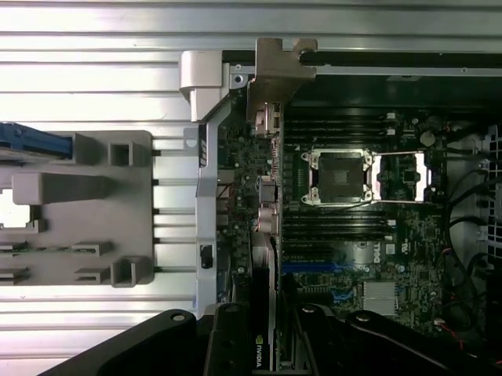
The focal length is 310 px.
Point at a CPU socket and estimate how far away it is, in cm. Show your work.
Location: (342, 174)
Edges: (309, 177), (376, 177)
Span in pixels = 376 - 309 = 67 px
Real span ~ 8.6 cm
Depth = focal length * real span / span in pixels = 310 * 8.6 / 67 = 39.8 cm
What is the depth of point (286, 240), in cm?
40.1
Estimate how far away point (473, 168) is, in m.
0.417
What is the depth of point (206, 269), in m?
0.253
